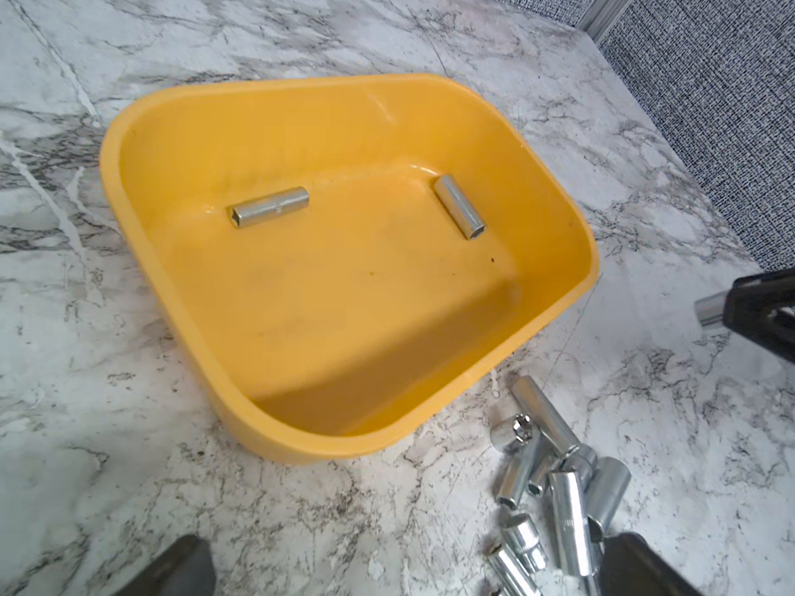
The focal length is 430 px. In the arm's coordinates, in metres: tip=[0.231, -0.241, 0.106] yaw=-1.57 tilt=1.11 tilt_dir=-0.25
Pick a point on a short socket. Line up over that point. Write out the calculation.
Short socket: pixel (520, 533)
Going straight down, the gripper lands at: (293, 578)
Error right in the picture ~ 0.105 m
Error up in the picture ~ 0.019 m
Picture right, in the arm's axes = (cos(yaw), sin(yaw)) = (cos(-1.57), sin(-1.57)) = (0.001, -1.000)
Picture up, in the arm's axes = (-sin(yaw), cos(yaw)) = (1.000, 0.001)
Move = error right * picture right + error up * picture up = 0.105 * (0.001, -1.000) + 0.019 * (1.000, 0.001) = (0.019, -0.105) m
Goal = tip + move = (0.231, -0.241) + (0.019, -0.105) = (0.250, -0.346) m
Distance to move = sqrt(0.019**2 + (-0.105)**2) = 0.107 m
Lined up before moving (within 0.02 m)? 0.107 >= 0.02, so no
